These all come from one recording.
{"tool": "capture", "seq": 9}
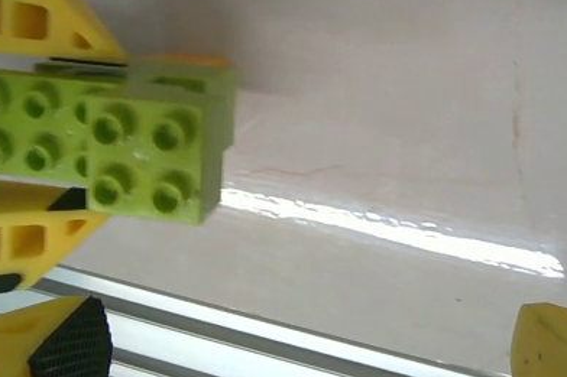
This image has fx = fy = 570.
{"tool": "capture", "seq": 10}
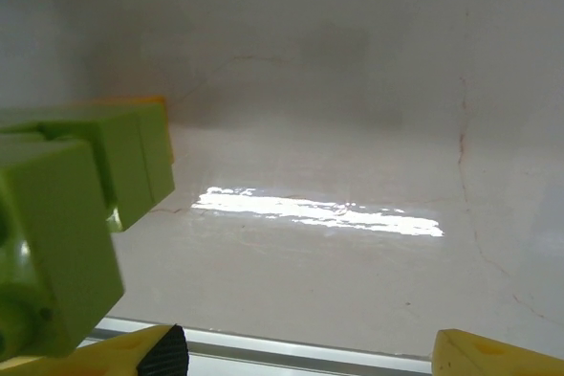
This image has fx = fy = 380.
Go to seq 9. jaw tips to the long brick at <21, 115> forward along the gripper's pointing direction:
82 mm
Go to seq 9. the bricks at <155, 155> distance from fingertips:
70 mm
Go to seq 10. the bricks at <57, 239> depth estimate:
73 mm
